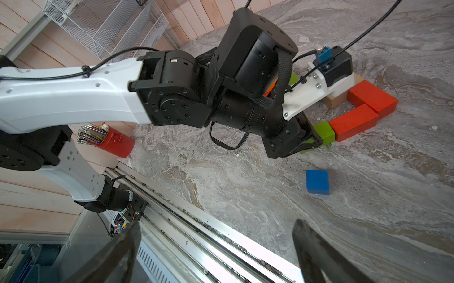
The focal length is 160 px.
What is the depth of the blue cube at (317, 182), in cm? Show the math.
True size ≈ 3.5 cm
Edges: (317, 170), (318, 193)
Size in the image = √((318 − 317)² + (193 − 170)²) = 23 px
Distance = focal length × true size / size in the image = 160 × 3.5 / 23 = 24.3 cm
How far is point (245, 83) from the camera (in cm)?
17.1
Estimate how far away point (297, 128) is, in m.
0.217
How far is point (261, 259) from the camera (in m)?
0.277
